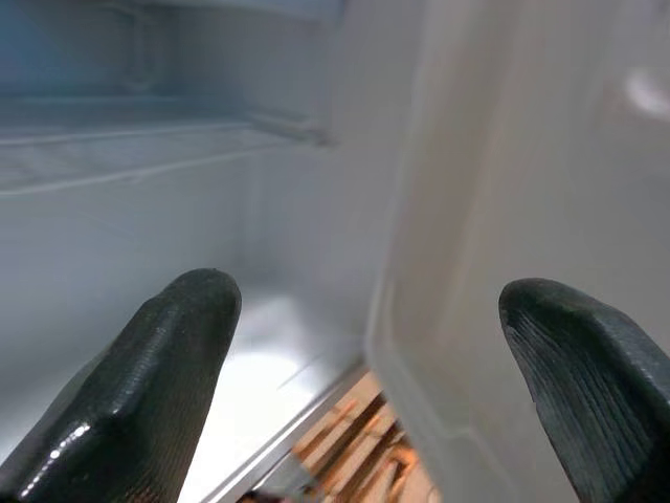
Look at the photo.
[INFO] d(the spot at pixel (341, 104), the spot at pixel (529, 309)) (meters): 0.34
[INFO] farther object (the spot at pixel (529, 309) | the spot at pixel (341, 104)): spot at pixel (341, 104)
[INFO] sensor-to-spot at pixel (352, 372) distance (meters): 0.39
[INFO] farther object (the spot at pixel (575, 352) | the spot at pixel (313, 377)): spot at pixel (313, 377)
